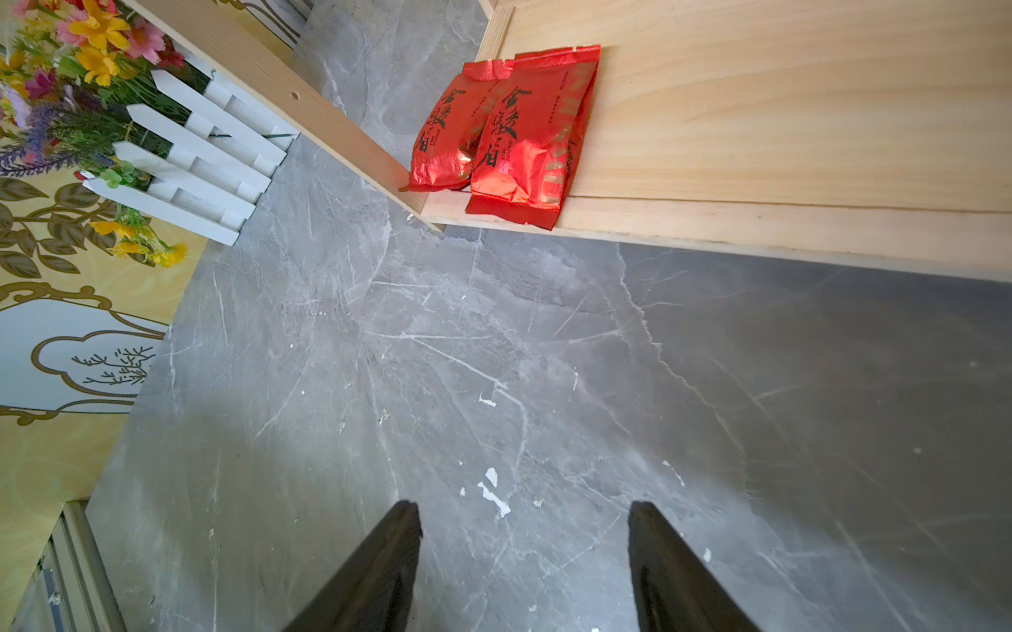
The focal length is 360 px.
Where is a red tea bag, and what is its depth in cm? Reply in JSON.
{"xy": [444, 152], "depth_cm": 21.9}
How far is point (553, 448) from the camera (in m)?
0.19
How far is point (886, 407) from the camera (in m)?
0.14
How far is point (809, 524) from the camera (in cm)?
13.8
